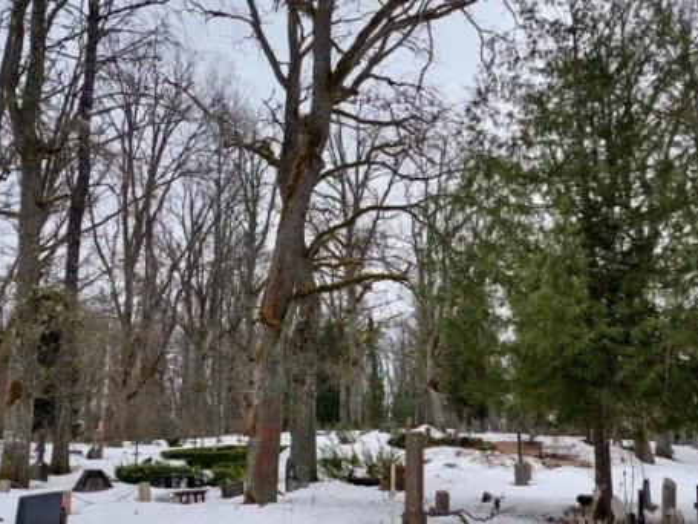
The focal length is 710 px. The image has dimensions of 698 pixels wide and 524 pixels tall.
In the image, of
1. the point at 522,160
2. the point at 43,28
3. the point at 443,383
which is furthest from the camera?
the point at 443,383

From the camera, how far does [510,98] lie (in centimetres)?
1189

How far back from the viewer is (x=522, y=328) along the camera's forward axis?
10.2 meters

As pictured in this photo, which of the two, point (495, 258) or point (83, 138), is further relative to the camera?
point (83, 138)

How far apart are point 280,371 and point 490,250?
3676mm

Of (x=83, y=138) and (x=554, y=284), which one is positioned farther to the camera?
(x=83, y=138)

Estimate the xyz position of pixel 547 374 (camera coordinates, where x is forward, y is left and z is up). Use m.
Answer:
(10.44, -2.85, -1.63)

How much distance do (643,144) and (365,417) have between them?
36.4 meters

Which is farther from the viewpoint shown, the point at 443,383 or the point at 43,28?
the point at 443,383

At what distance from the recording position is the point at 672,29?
11.2m

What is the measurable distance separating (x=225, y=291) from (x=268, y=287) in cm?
2774

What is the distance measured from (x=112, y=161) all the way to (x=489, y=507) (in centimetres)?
972

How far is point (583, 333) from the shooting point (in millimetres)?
9440

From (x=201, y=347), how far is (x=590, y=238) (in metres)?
21.9

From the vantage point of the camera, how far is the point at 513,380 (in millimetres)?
11164

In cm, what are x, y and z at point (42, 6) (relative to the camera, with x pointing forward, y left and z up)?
(1353, 606, 504)

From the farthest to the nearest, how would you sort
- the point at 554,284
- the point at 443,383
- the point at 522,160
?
the point at 443,383
the point at 522,160
the point at 554,284

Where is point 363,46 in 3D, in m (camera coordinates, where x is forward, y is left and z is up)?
(11.64, -0.23, 3.53)

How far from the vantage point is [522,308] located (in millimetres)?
9626

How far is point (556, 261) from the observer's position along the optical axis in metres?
9.56

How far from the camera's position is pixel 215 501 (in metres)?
11.2

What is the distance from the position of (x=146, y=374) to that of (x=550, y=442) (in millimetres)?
16855

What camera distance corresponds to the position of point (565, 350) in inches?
375
